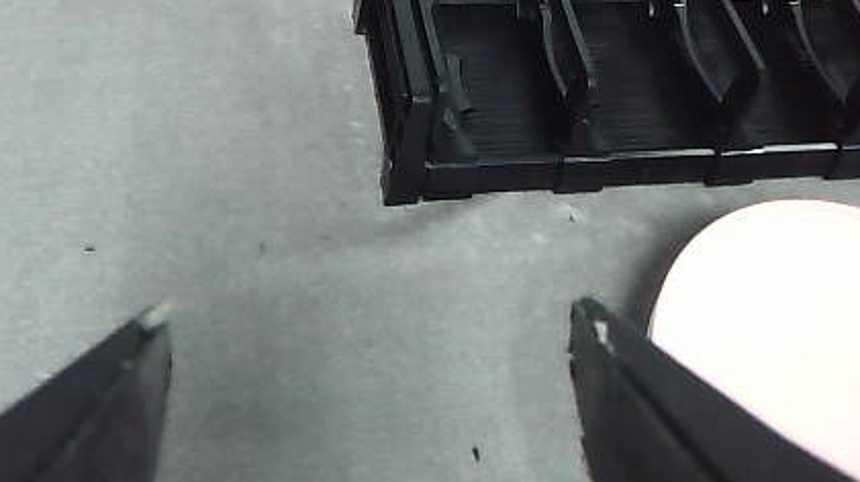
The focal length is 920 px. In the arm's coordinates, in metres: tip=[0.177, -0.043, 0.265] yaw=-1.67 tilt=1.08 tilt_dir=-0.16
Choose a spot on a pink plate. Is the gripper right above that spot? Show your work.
Pink plate: pixel (828, 313)
Going straight down, the gripper lands: below the picture
Error right in the picture: about 0.232 m
Error up in the picture: about 0.150 m
Picture right, in the arm's axes = (cos(yaw), sin(yaw)) = (cos(-1.67), sin(-1.67)) = (-0.099, -0.995)
Picture up, in the arm's axes = (-sin(yaw), cos(yaw)) = (0.995, -0.099)
Move = error right * picture right + error up * picture up = 0.232 * (-0.099, -0.995) + 0.150 * (0.995, -0.099) = (0.126, -0.246) m
Goal = tip + move = (0.177, -0.043) + (0.126, -0.246) = (0.303, -0.289) m
Length of the move = sqrt(0.126^2 + (-0.246)^2) = 0.276 m
Lined up (within 0.02 m)? 0.276 >= 0.02, so no
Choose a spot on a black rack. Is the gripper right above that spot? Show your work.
Black rack: pixel (542, 86)
Going straight down, the gripper lands: below the picture
Error right in the picture: about 0.110 m
Error up in the picture: about 0.258 m
Picture right, in the arm's axes = (cos(yaw), sin(yaw)) = (cos(-1.67), sin(-1.67)) = (-0.099, -0.995)
Picture up, in the arm's axes = (-sin(yaw), cos(yaw)) = (0.995, -0.099)
Move = error right * picture right + error up * picture up = 0.110 * (-0.099, -0.995) + 0.258 * (0.995, -0.099) = (0.246, -0.135) m
Goal = tip + move = (0.177, -0.043) + (0.246, -0.135) = (0.423, -0.178) m
Length of the move = sqrt(0.246^2 + (-0.135)^2) = 0.281 m
Lined up (within 0.02 m)? 0.281 >= 0.02, so no
